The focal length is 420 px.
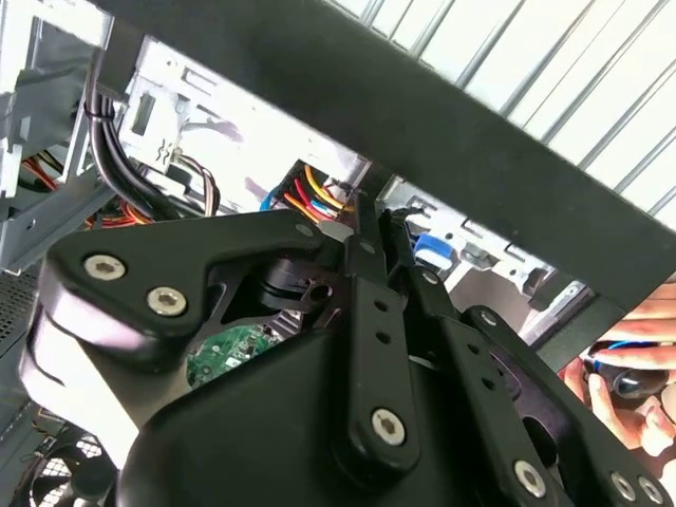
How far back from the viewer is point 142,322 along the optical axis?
2.55 inches

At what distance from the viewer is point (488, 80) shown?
0.964ft

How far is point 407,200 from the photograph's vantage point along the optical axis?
0.159 m

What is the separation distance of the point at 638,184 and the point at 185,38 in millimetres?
352

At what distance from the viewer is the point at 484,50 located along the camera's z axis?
0.284 meters

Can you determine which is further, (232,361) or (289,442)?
(232,361)

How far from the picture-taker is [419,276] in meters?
0.124

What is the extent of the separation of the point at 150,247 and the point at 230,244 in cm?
1.8

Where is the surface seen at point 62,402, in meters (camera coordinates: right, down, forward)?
(-0.049, 0.027, 0.074)

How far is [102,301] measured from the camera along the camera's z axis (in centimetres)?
6.5

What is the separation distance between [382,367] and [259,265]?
0.043 metres

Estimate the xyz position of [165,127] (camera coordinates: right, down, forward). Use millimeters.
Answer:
(-106, -76, 256)

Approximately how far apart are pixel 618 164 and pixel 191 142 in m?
0.333

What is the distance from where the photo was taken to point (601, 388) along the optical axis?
1.268 ft

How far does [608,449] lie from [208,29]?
0.152 metres

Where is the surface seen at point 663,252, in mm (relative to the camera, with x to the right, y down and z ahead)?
(129, 1, 163)

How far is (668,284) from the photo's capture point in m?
0.364

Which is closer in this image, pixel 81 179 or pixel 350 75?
pixel 350 75

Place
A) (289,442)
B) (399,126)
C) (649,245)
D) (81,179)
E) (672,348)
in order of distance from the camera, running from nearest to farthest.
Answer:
(289,442) < (399,126) < (649,245) < (81,179) < (672,348)

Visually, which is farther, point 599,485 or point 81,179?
point 81,179

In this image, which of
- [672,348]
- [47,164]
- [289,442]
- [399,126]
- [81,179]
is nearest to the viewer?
[289,442]

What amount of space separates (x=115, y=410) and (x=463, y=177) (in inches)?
5.03

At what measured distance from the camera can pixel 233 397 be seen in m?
0.064
